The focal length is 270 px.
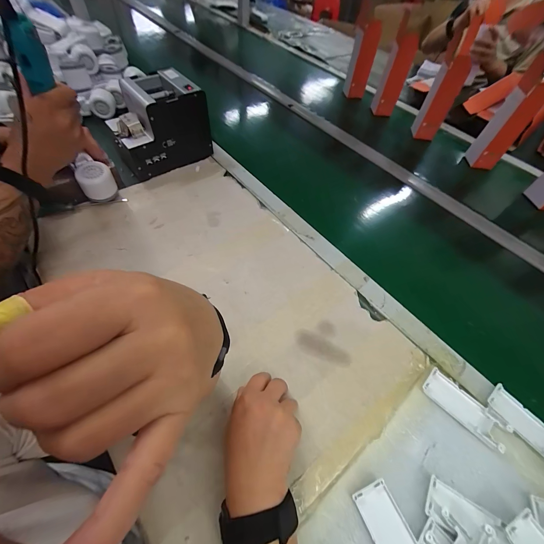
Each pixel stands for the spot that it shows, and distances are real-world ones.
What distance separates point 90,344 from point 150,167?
549mm

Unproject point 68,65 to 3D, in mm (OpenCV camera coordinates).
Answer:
(-478, -484, 626)

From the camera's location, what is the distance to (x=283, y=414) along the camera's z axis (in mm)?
277

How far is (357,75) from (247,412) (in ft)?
3.26

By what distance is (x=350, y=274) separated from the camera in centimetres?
48.1

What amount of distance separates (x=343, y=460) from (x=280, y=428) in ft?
0.38

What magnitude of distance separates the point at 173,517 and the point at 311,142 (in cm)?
92.7

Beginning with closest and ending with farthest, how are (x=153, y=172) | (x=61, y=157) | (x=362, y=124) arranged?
(x=61, y=157) → (x=153, y=172) → (x=362, y=124)

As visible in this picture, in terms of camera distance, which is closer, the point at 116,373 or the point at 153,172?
the point at 116,373

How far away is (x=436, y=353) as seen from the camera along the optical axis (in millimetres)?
404

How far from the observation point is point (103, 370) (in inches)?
3.84

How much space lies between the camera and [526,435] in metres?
0.34

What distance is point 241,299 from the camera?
0.44 m

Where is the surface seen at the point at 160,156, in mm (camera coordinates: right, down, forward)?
(-231, -238, 551)

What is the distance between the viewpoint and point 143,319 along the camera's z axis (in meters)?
0.11

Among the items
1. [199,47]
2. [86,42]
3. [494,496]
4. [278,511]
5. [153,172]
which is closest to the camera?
[278,511]

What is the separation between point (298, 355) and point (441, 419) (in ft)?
0.66

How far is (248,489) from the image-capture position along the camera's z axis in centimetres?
23.2

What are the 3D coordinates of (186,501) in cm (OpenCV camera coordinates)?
(-9.2, 24.8, 28.9)

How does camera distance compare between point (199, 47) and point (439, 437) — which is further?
point (199, 47)

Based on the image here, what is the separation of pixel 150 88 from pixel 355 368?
632 mm

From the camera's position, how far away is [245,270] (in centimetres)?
47.4

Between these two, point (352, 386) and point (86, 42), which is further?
point (86, 42)
